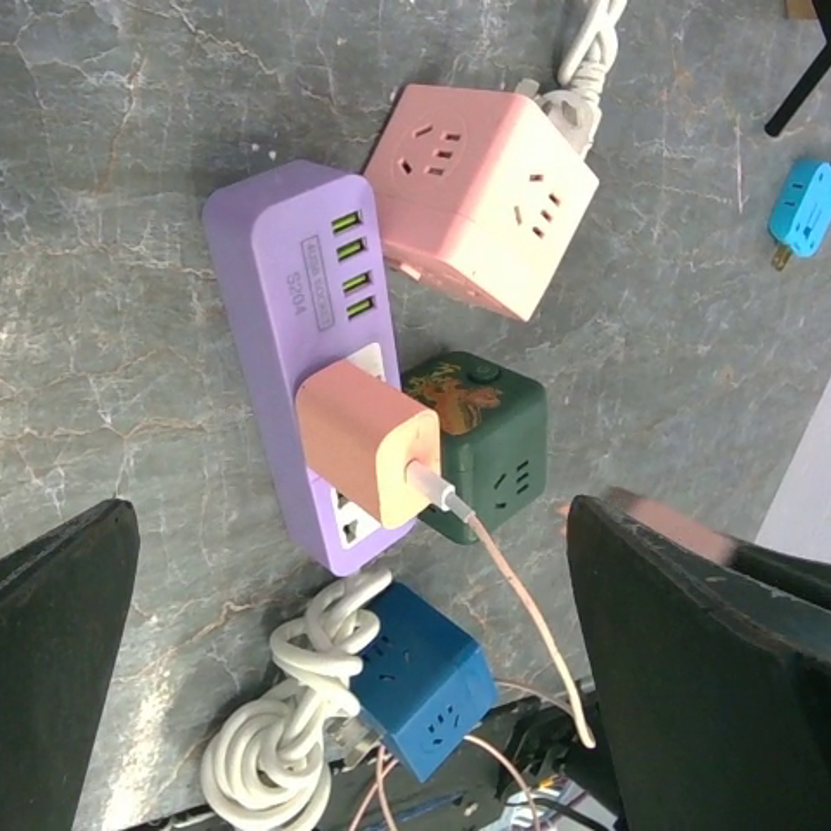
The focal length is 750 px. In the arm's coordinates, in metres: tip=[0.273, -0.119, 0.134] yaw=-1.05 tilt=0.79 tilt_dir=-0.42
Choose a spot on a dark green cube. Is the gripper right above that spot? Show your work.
Dark green cube: at (485, 399)
Going straight down, the gripper lands at: (99, 344)
Offset right in the picture ≈ 0.140 m
Offset up in the picture ≈ -0.046 m
Picture right, in the arm's axes = (cos(yaw), sin(yaw)) = (cos(-1.05), sin(-1.05)) = (0.498, -0.867)
Picture up, in the arm's axes = (-sin(yaw), cos(yaw)) = (0.867, 0.498)
Move = offset right · picture right + offset up · picture up = 0.140 · (0.498, -0.867) + (-0.046) · (0.867, 0.498) = (0.030, -0.144) m
Goal = tip + move = (0.273, -0.119) + (0.030, -0.144) = (0.303, -0.263) m
Length of the move = √(0.030² + (-0.144)²) = 0.147 m
Lined up (within 0.02 m)? 0.147 ≥ 0.02, so no
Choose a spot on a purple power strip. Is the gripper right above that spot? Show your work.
Purple power strip: at (288, 217)
Going straight down, the gripper lands at: (99, 344)
Offset right in the picture ≈ 0.053 m
Offset up in the picture ≈ 0.038 m
Picture right, in the arm's axes = (cos(yaw), sin(yaw)) = (cos(-1.05), sin(-1.05)) = (0.498, -0.867)
Picture up, in the arm's axes = (-sin(yaw), cos(yaw)) = (0.867, 0.498)
Move = offset right · picture right + offset up · picture up = 0.053 · (0.498, -0.867) + 0.038 · (0.867, 0.498) = (0.059, -0.027) m
Goal = tip + move = (0.273, -0.119) + (0.059, -0.027) = (0.332, -0.146) m
Length of the move = √(0.059² + (-0.027)²) = 0.065 m
Lined up (within 0.02 m)? 0.065 ≥ 0.02, so no
